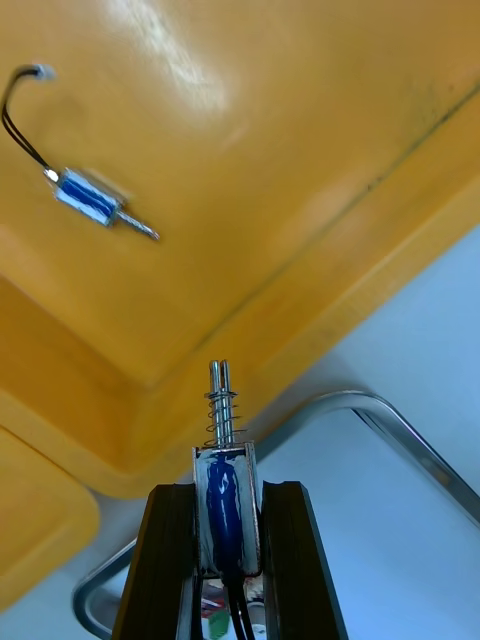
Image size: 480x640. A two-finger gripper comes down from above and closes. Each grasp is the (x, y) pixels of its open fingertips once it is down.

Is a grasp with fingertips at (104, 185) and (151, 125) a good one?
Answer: No

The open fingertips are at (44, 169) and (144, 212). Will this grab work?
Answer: Yes

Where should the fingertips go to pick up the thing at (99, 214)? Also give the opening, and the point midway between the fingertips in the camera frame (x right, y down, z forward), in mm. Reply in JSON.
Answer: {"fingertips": [[78, 229], [109, 163]], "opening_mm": 38, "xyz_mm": [-69, -57, 198]}

